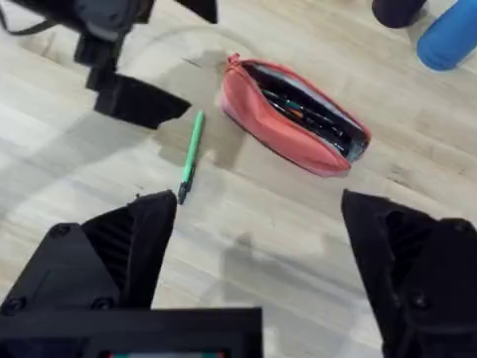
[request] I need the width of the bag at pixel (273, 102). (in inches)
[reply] 4.1 inches
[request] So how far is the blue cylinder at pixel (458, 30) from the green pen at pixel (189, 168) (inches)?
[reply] 17.0 inches
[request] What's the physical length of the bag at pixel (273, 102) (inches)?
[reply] 8.4 inches
